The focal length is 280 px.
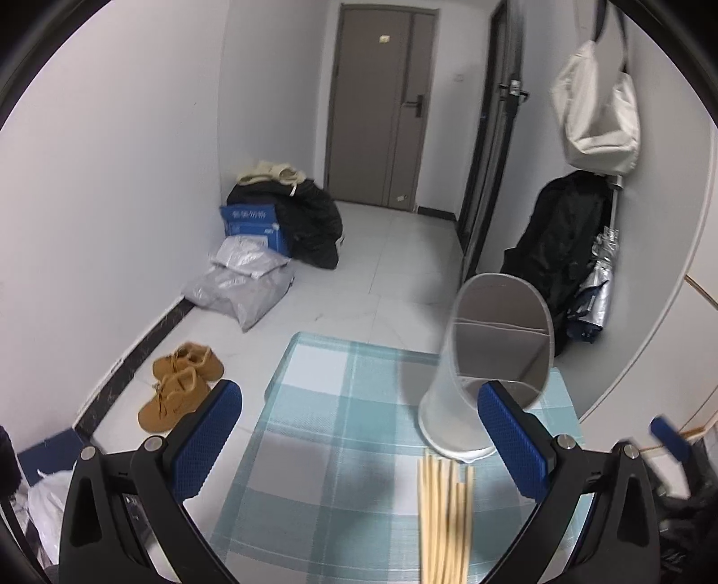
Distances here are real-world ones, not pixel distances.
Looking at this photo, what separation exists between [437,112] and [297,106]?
114.4 cm

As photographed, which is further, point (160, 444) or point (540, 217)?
point (540, 217)

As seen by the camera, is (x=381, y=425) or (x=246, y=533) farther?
(x=381, y=425)

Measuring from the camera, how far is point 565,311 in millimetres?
443

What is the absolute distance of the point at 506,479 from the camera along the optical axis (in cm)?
24.2

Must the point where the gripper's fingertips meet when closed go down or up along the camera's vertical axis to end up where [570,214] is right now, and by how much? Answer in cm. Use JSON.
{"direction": "up", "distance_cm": 20.4}

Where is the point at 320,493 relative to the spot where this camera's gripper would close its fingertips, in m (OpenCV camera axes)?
(-0.037, 0.148, 0.096)

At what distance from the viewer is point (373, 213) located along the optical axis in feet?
7.430

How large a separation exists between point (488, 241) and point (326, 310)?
2.755 ft

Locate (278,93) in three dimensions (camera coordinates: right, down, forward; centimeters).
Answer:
(-49.5, -131.8, 128.5)

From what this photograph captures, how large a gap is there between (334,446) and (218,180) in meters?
1.236

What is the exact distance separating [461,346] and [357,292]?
3.431ft

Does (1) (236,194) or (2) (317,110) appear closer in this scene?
(1) (236,194)

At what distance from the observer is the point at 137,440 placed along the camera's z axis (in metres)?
0.554

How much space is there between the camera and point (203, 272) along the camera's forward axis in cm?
110.9

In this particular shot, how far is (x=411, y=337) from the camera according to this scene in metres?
1.071

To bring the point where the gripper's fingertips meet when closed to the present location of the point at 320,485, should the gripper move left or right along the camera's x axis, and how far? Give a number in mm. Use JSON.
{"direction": "left", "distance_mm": 38}

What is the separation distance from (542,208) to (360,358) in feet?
1.734

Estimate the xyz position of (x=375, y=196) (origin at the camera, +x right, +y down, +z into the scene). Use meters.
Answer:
(0.156, -1.015, 2.418)

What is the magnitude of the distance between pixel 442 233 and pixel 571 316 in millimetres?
1742

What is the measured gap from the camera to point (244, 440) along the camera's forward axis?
0.652 m

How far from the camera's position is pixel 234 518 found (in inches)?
7.33

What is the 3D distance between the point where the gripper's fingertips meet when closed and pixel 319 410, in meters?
0.203

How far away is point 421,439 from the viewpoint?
0.289m

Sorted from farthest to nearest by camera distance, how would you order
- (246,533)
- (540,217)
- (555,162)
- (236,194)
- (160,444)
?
1. (236,194)
2. (555,162)
3. (540,217)
4. (246,533)
5. (160,444)

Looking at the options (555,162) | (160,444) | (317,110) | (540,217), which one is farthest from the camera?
(317,110)

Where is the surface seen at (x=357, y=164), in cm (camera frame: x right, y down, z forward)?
(-1.4, -128.2, 226.7)
